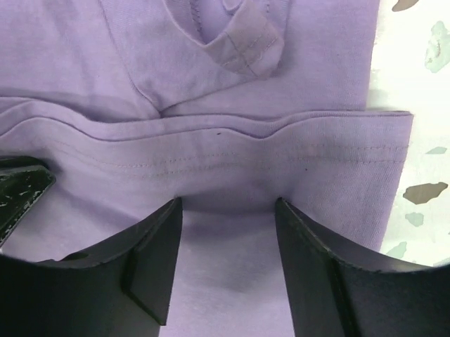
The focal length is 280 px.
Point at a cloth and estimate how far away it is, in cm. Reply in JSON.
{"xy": [150, 102], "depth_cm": 13.5}
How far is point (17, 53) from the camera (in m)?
0.145
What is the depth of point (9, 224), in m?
0.140
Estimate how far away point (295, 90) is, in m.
0.126
